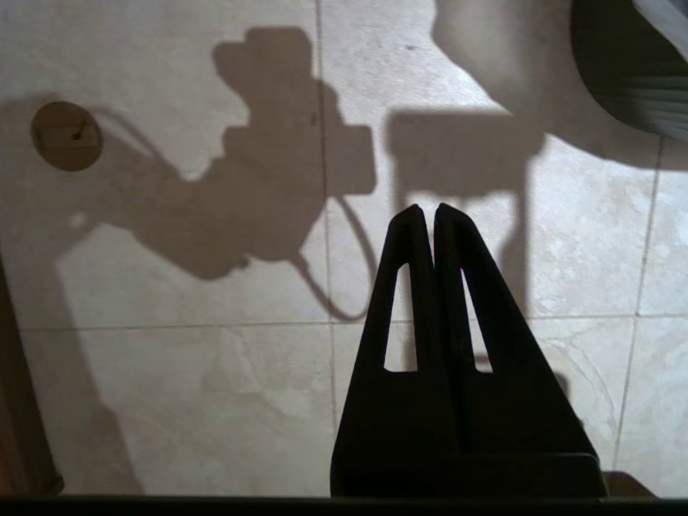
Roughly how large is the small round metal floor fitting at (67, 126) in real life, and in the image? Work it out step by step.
Actual size ≈ 5.9 cm
Edge pixels: (67, 102), (67, 170)
Size in the image = 170 - 102 = 68 px
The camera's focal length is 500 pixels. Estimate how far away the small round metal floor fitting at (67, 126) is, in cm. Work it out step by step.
Depth = focal length * actual size / size in the image = 500 * 5.9 / 68 = 43.4 cm
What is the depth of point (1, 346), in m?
0.458
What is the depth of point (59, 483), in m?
0.530
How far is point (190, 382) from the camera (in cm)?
50.6
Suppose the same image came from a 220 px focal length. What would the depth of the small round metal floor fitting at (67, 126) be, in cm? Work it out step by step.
Depth = focal length * actual size / size in the image = 220 * 5.9 / 68 = 19.1 cm
